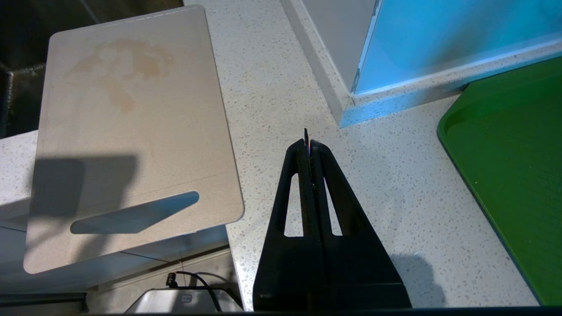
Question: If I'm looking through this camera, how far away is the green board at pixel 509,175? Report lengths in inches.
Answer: 13.4

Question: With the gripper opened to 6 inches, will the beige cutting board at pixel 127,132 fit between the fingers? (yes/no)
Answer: No

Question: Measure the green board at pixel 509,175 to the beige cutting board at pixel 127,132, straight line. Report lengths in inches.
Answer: 19.4

